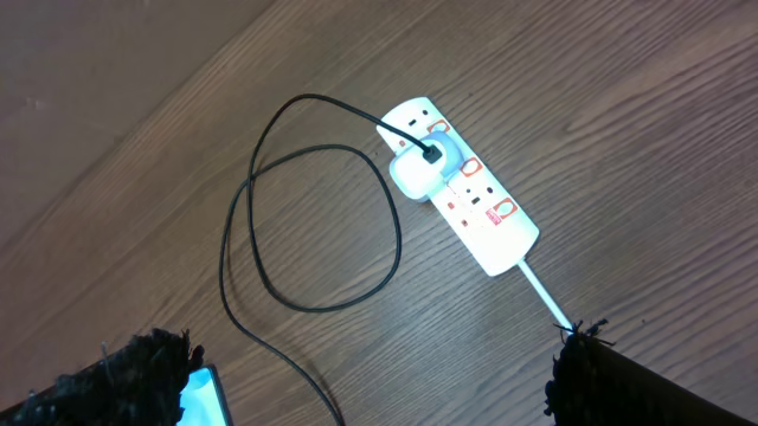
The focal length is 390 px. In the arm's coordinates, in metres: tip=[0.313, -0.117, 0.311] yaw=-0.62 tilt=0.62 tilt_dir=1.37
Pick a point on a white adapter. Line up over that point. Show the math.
White adapter: at (495, 230)
Going straight down, the gripper lands at: (463, 283)
Gap right in the picture ≈ 0.033 m
Gap up in the picture ≈ 0.053 m
Picture right, in the arm's axes = (cos(yaw), sin(yaw)) = (cos(-0.62), sin(-0.62)) = (0.814, -0.581)
Picture up, in the arm's axes = (-sin(yaw), cos(yaw)) = (0.581, 0.814)
Move = gap right × picture right + gap up × picture up = 0.033 × (0.814, -0.581) + 0.053 × (0.581, 0.814) = (0.058, 0.024) m
Goal = tip + move = (0.313, -0.117) + (0.058, 0.024) = (0.371, -0.093) m
Distance to move = √(0.058² + 0.024²) = 0.063 m
Already lined up (within 0.02 m)? 0.063 ≥ 0.02, so no
